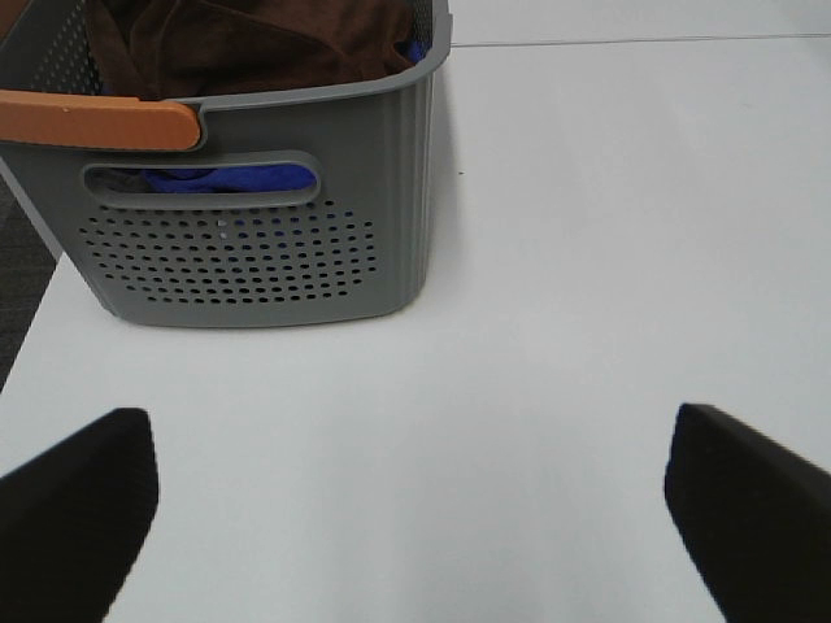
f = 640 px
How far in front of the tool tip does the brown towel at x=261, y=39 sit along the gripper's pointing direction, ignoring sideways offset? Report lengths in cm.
I'd say 38.9 centimetres.
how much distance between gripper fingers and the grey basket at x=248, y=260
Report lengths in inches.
Something like 11.4 inches.
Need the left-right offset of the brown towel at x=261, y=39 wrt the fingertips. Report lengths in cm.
10.2 centimetres left.
